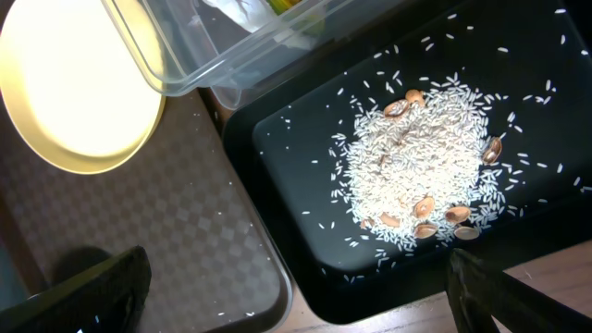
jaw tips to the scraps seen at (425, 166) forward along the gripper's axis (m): 0.145
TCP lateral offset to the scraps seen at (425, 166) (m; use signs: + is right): 0.105
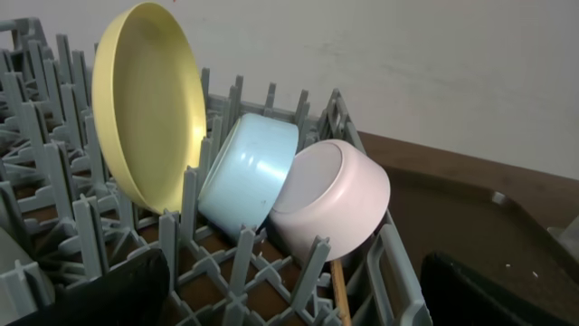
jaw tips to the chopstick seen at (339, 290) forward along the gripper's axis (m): 0.113
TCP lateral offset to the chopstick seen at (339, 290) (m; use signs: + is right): 0.043
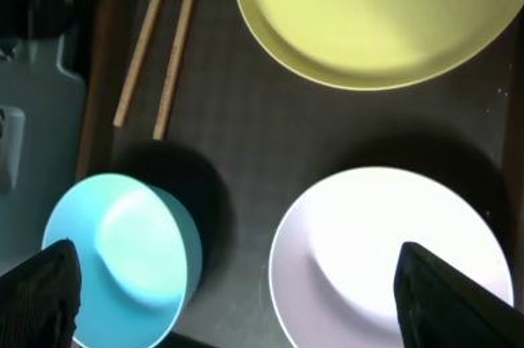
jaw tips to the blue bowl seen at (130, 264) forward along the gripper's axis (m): 0.184
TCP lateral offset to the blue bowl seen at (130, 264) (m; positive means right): -0.079
